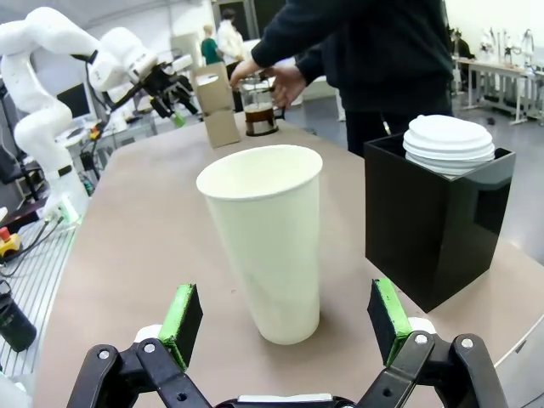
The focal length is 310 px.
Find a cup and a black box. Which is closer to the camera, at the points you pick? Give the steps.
Cup: pixel (268, 242), depth ≈ 19.8 cm
Black box: pixel (433, 225), depth ≈ 23.0 cm
Comparison: 19.8 < 23.0
Closer to the camera: cup
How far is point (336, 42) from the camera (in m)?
0.65
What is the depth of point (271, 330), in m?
0.26
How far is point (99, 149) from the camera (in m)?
2.18
